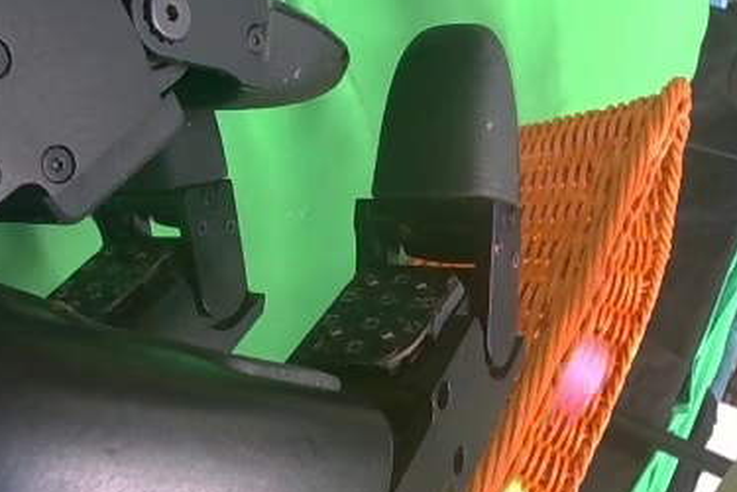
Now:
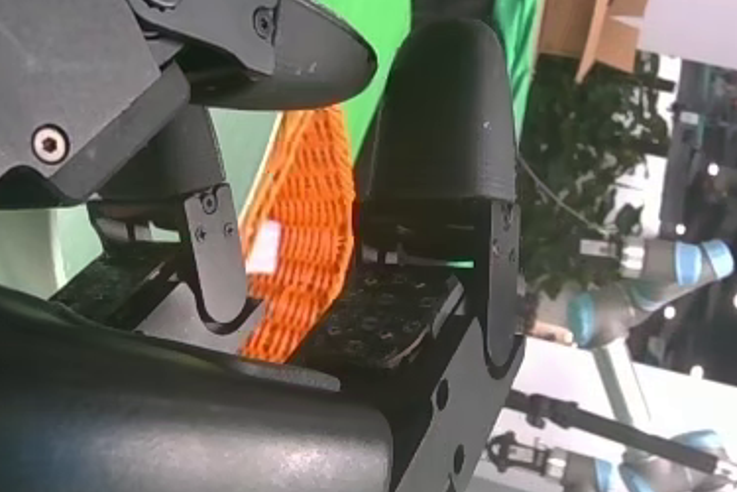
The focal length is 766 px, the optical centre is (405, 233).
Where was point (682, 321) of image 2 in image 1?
out of view
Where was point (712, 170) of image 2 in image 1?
out of view
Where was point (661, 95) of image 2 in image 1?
out of view
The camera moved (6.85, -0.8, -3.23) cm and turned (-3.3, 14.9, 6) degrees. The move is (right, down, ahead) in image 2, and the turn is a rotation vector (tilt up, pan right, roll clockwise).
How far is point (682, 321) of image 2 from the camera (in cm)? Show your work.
In image 1: out of view, so can't triangulate
Depth ~ 561.8 cm
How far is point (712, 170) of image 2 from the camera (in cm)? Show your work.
In image 1: out of view, so can't triangulate
Depth ~ 541.2 cm
